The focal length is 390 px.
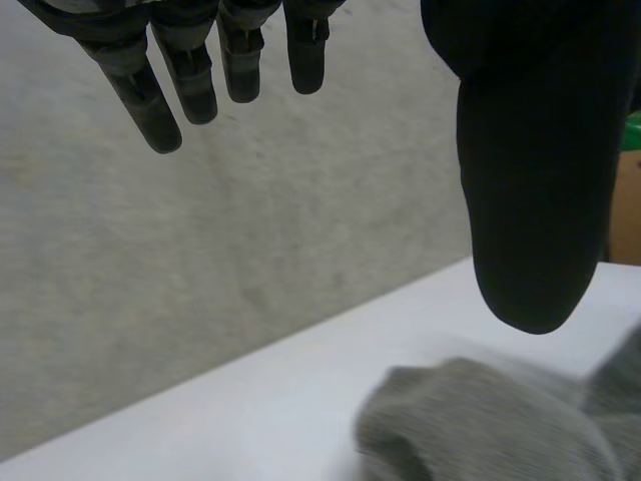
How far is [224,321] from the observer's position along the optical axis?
71.6cm

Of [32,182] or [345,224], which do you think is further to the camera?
[345,224]

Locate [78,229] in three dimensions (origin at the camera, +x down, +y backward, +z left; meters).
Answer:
(-0.021, -0.598, 0.372)

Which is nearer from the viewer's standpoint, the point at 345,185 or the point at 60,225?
the point at 60,225

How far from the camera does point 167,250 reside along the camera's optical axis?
66.0 cm

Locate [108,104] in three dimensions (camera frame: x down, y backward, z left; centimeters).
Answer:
(-21.5, -60.4, 32.9)

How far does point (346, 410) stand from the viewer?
1.676 feet

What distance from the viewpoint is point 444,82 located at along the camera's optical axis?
0.919 meters

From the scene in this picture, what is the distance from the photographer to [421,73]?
2.901 feet

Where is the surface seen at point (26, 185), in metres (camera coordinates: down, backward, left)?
(-0.084, -0.563, 0.427)

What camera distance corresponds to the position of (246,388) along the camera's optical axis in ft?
2.040

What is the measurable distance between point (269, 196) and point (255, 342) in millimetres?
276

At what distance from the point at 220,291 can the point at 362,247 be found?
31.0 cm

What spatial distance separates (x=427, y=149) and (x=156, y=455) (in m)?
0.784

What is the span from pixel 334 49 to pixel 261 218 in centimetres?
36.8

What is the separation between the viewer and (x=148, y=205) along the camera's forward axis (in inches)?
25.27

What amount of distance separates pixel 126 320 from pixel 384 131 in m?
0.620

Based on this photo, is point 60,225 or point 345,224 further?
point 345,224

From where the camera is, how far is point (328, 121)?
78.3 centimetres

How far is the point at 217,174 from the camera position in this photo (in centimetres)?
69.0

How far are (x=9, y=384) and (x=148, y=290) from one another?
0.750 feet
